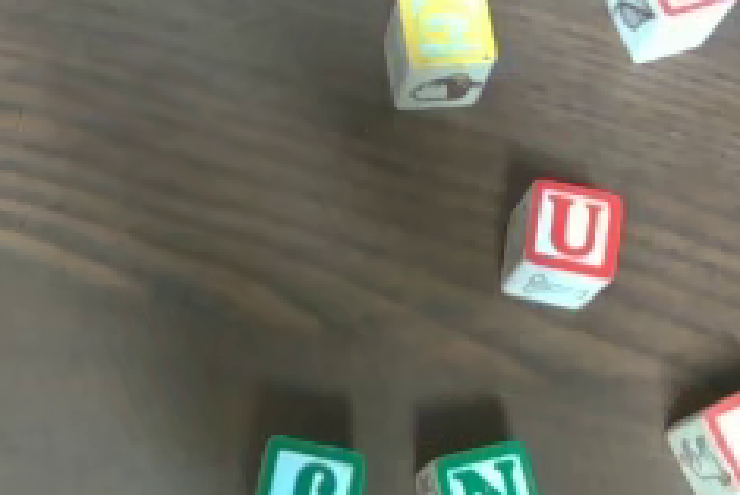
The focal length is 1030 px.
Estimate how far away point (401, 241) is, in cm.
35.9
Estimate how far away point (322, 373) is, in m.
0.345
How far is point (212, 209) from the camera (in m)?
0.355
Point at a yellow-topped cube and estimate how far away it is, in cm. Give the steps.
Location: (439, 45)
Edge pixels: (388, 47), (495, 47)
Size in the image = 495 − 388 = 107 px
Actual size ≈ 3.6 cm
Distance = focal length × actual size ÷ size in the image = 1030 × 3.6 ÷ 107 = 34.7 cm
